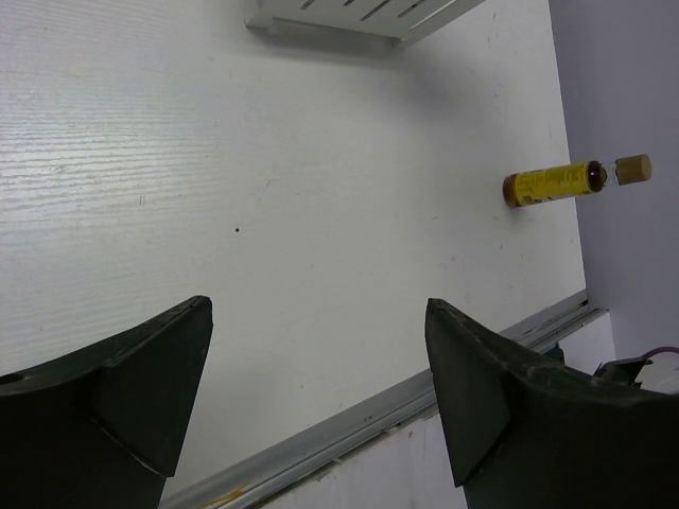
Question: quick check: the yellow bottle at (x=552, y=182) or point (x=216, y=368) closer to cam?
Answer: point (x=216, y=368)

Question: Guess how far point (x=668, y=384) is from the lens. In cm, please.
Answer: 39.2

Question: Could you tell me how far apart the yellow bottle at (x=552, y=182) and the metal rail at (x=424, y=408) really are? In cm, please.
Answer: 30.2

Question: How far from the camera would you say the metal rail at (x=424, y=408) is? In cm, please.
Answer: 43.2

Question: Camera-to-point (x=551, y=417) range? In cm, please.
Answer: 6.3

Question: So how far away from us is point (x=305, y=171) in this picture? In cm, please.
Answer: 35.6

Question: distance from camera to point (x=372, y=161)? In cm, please.
Answer: 40.4

